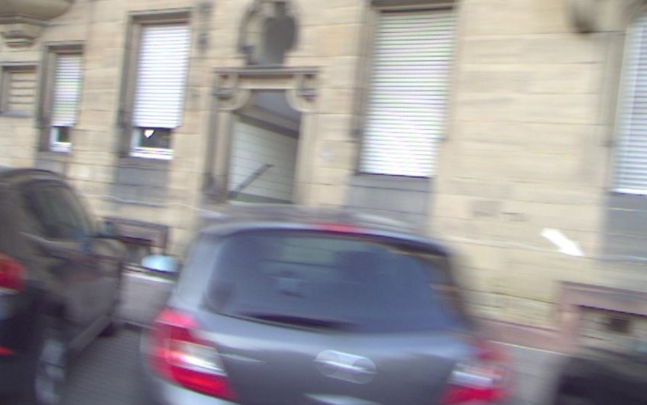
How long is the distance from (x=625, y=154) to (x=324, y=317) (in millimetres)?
6160

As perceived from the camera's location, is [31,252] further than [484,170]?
No

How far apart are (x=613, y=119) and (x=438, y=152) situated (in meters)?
1.95

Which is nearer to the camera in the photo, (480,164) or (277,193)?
(480,164)

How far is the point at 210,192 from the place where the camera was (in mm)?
10768

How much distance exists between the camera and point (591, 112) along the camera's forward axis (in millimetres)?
8125

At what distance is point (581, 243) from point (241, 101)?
5.10 m

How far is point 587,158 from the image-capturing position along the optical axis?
319 inches

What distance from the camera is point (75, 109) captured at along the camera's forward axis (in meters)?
12.7

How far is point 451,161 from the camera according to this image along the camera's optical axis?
890 centimetres

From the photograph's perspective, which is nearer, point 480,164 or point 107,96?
point 480,164

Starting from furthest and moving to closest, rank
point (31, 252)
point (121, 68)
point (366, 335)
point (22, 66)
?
point (22, 66) → point (121, 68) → point (31, 252) → point (366, 335)

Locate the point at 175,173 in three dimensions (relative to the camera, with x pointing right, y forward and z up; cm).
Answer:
(-218, 1110, 41)

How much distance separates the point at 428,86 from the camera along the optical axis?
369 inches

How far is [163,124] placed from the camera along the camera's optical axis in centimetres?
1162

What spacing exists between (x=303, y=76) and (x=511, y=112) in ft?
9.67

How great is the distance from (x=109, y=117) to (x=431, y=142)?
17.7 feet

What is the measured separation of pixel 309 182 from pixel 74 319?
4963mm

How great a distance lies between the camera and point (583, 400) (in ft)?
13.6

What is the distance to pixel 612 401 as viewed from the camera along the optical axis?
3.70 m

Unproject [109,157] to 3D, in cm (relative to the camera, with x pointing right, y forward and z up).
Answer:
(-336, 1183, 68)

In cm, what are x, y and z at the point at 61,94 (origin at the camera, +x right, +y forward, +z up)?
(-447, 1290, 176)

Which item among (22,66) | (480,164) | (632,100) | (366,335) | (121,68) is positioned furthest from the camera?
(22,66)
